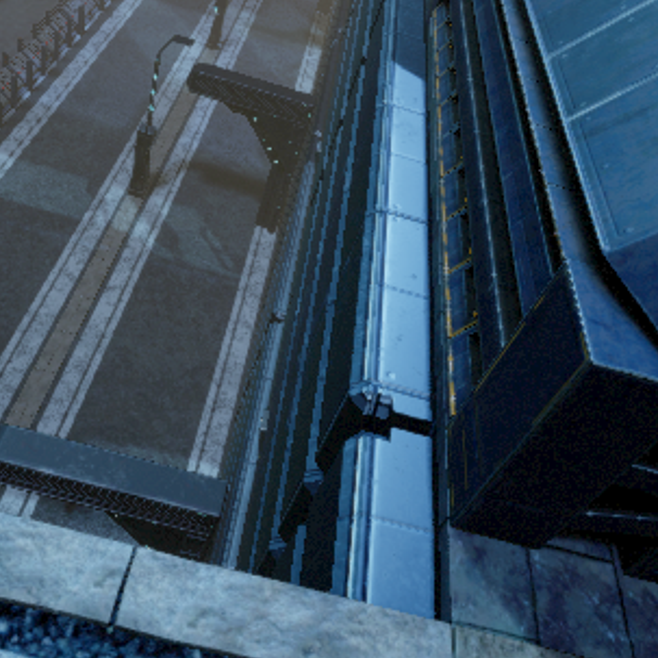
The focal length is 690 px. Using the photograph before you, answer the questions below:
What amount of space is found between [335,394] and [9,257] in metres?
17.1

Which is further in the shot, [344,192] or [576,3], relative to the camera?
[344,192]

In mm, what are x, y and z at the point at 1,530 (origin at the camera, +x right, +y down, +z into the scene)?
(-1182, 703, 2583)

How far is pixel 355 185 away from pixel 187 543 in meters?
7.46

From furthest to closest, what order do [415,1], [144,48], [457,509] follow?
[144,48]
[415,1]
[457,509]

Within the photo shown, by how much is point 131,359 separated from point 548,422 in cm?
1627

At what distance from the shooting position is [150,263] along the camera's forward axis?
19945mm

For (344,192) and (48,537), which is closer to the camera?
(48,537)

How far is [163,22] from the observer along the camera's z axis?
2911 centimetres

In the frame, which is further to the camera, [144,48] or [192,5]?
[192,5]

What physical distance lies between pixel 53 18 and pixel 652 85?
91.9 ft

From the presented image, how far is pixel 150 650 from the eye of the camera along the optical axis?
2.55 metres

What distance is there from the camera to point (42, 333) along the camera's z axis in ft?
57.3

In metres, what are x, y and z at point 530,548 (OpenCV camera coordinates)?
(0.87, 0.92, 3.22)

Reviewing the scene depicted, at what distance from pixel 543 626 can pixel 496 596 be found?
210 mm

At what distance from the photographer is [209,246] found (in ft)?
69.2

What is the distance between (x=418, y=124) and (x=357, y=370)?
8.86ft

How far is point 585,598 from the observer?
315 cm

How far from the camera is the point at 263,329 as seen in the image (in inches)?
526

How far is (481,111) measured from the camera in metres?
4.46

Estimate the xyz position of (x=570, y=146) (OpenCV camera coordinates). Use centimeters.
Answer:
(107, -83, 306)

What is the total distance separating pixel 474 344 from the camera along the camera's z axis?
3638 millimetres

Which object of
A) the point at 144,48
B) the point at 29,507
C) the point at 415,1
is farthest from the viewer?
the point at 144,48
